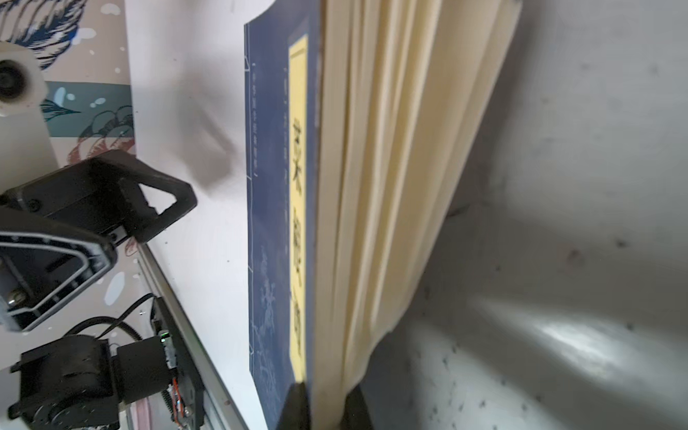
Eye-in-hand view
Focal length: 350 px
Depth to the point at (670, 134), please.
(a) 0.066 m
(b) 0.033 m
a
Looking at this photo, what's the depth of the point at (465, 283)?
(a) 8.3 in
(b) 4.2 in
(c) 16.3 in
b
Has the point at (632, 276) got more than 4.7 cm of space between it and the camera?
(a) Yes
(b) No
a
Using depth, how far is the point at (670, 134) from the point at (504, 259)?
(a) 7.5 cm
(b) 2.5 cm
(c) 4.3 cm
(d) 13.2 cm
c
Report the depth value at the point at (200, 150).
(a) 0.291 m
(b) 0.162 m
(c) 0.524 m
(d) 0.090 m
a
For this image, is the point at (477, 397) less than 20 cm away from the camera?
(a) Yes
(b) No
a
